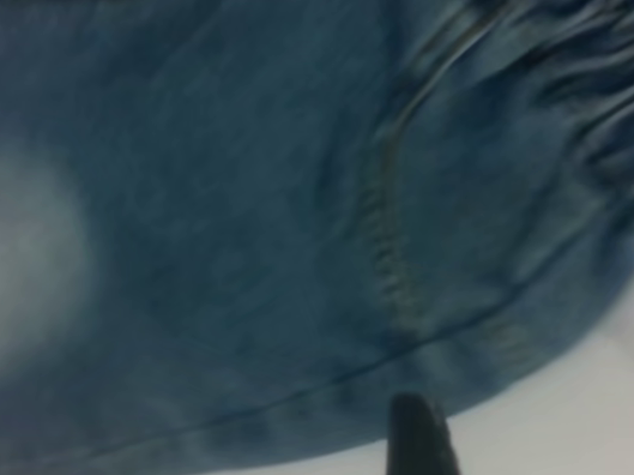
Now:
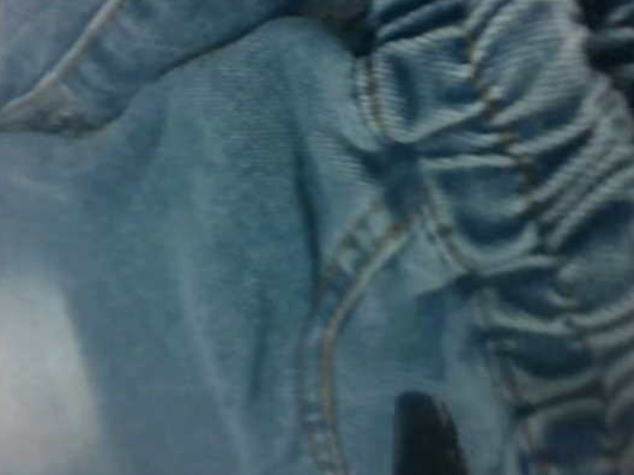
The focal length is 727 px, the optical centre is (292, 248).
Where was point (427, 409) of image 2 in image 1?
on the gripper
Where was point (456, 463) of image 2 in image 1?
on the gripper
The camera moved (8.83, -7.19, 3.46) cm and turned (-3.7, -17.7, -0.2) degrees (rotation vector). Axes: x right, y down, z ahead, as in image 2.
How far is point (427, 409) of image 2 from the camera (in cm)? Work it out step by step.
In image 1: it moves with the camera, so can't triangulate
Depth ≈ 11.6 cm
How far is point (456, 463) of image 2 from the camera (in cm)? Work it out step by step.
In image 1: it moves with the camera, so can't triangulate
Depth ≈ 10.0 cm
